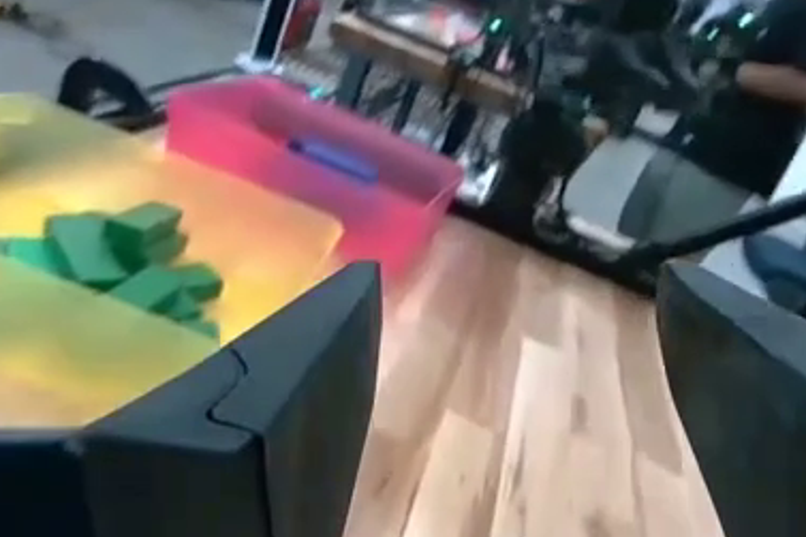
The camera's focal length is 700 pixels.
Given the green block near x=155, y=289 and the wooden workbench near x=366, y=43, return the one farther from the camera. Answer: wooden workbench
